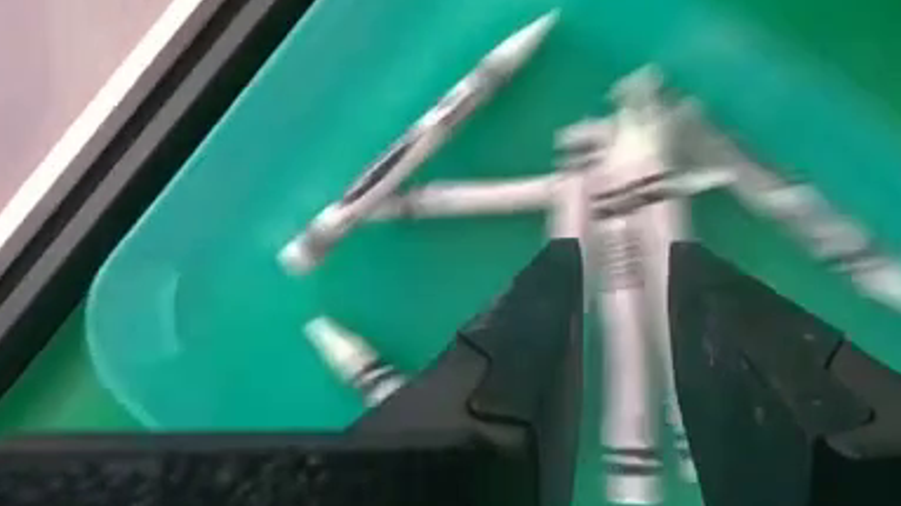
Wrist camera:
Project the fingertip-to-silver-grey crayon @ x=622, y=300 vector onto the approach axis: how long is it in cm? Digits only. 6.1
up or down in the cam view to aim at the silver-grey crayon @ x=622, y=300 down
